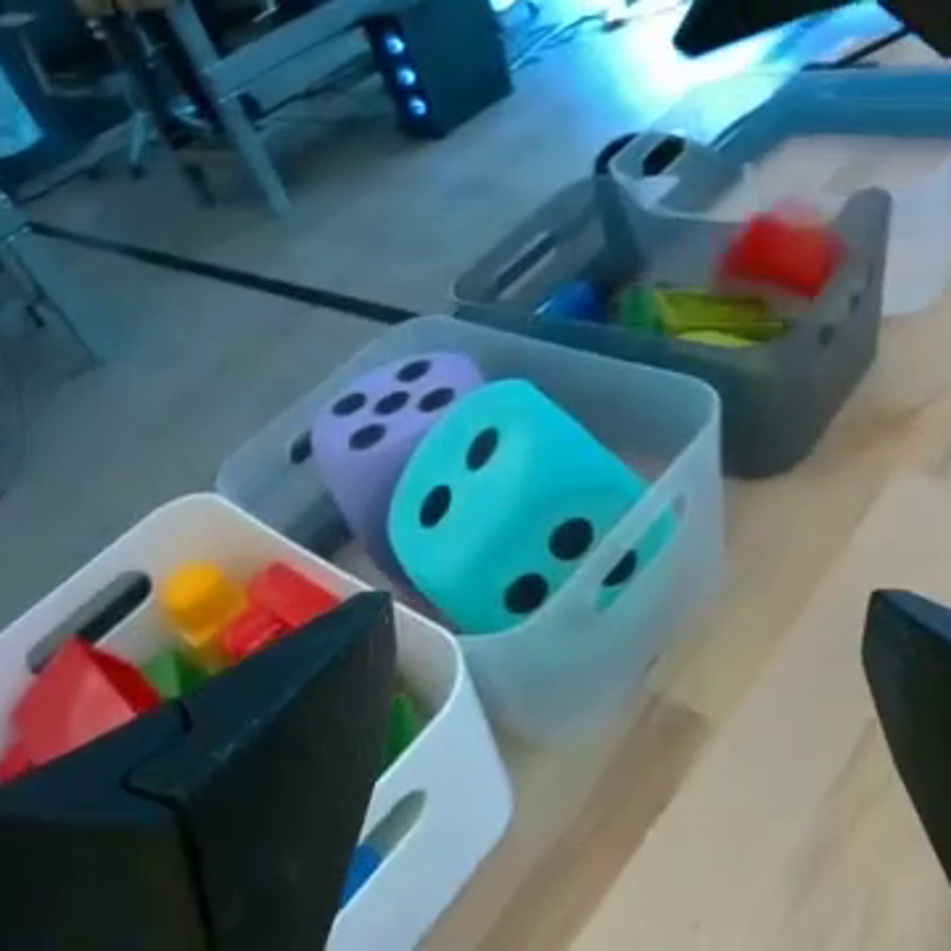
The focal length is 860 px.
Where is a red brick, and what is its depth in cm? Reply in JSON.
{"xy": [783, 252], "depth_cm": 41.5}
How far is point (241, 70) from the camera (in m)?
3.06
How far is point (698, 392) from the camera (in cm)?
33.1
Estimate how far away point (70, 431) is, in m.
2.46
